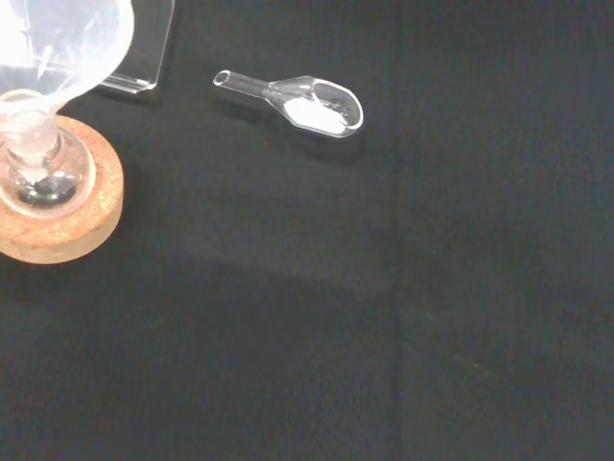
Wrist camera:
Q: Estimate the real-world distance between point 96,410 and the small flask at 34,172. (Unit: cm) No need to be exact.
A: Just about 13 centimeters.
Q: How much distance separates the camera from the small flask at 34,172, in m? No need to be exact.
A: Around 0.30 meters.
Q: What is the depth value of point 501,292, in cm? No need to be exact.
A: The camera is 42 centimeters from point 501,292.
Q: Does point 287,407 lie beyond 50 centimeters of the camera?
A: No.
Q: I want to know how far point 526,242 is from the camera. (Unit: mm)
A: I'd say 440 millimeters.
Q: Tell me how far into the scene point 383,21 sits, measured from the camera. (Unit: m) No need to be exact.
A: Roughly 0.49 meters.
